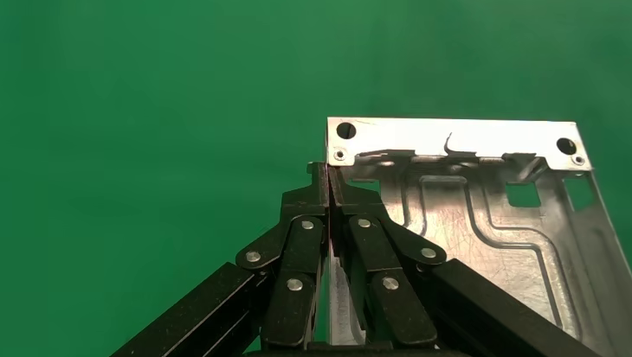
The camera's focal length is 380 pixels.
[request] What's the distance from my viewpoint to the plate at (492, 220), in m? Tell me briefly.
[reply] From where the picture was taken, the plate at (492, 220) is about 0.166 meters away.
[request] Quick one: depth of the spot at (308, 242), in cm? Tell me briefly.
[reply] Along the camera's viewing axis, the spot at (308, 242) is 10.7 centimeters out.
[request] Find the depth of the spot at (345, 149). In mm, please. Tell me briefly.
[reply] Relative to the camera, the spot at (345, 149) sits at a depth of 159 millimeters.
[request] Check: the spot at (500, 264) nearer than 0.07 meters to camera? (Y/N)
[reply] N
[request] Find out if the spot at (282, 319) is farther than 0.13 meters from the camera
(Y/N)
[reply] N
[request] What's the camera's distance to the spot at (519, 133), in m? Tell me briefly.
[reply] The distance from the camera to the spot at (519, 133) is 0.164 meters.
